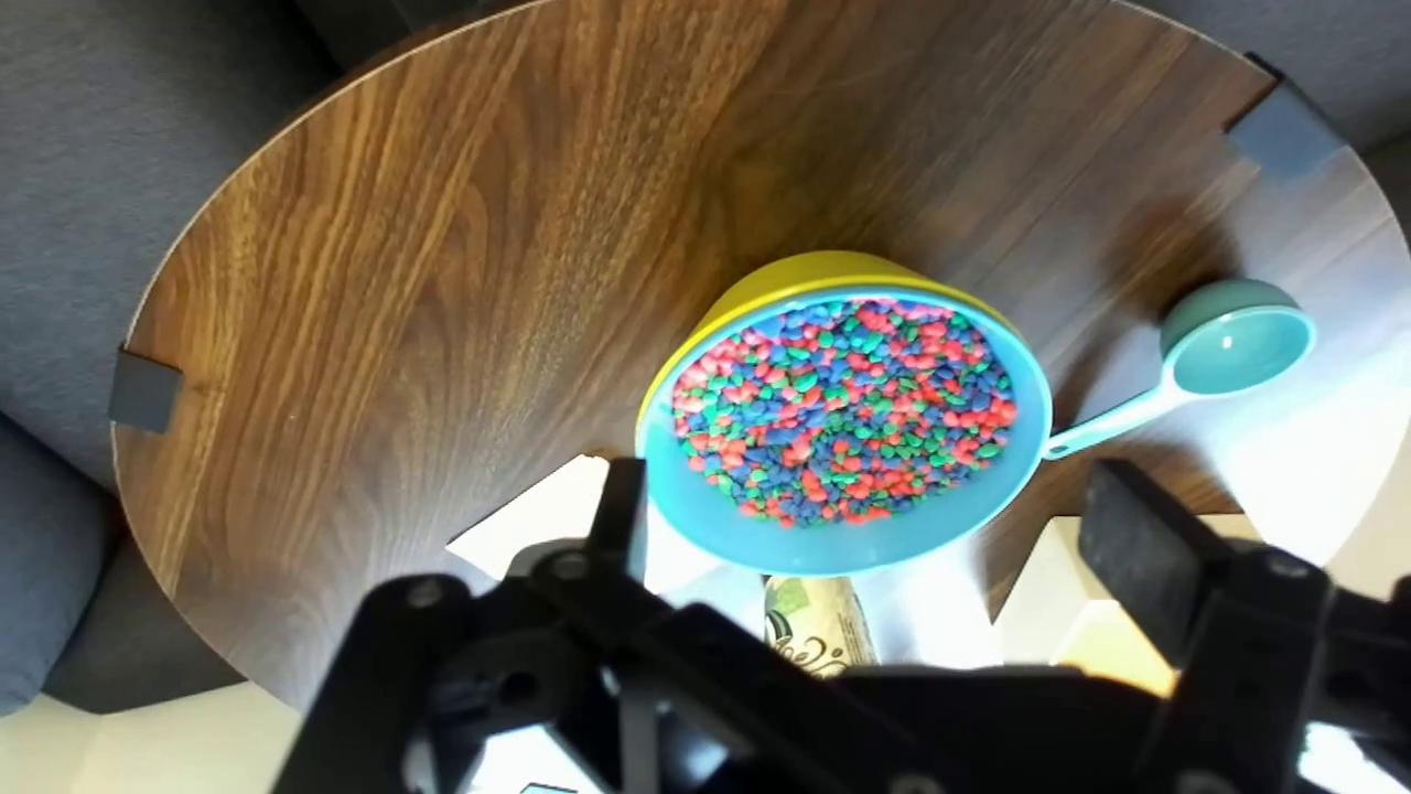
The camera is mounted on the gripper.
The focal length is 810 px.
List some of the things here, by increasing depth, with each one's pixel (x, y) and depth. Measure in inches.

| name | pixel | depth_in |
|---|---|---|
| yellow bowl | [800, 275] | 12.2 |
| colorful pebble | [855, 411] | 14.6 |
| teal measuring scoop | [1230, 336] | 15.1 |
| light blue bowl | [710, 521] | 15.5 |
| gray sofa | [119, 119] | 38.4 |

